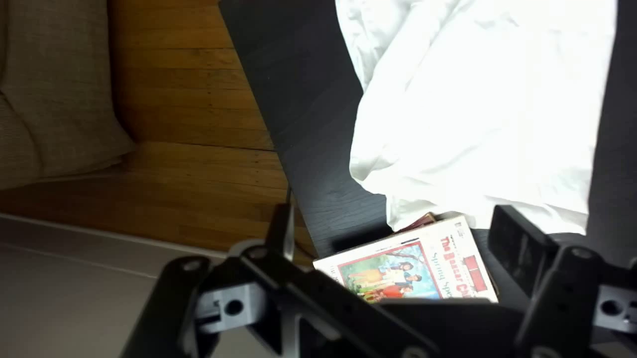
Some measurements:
Now find how far pixel x=463, y=215 is from the towel at x=478, y=114. [inches]
Don't guess: give 'not visible' if it isn't shown.

4.4

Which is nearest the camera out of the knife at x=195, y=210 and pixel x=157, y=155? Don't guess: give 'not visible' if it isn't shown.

not visible

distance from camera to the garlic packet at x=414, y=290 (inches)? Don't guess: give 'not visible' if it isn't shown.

not visible

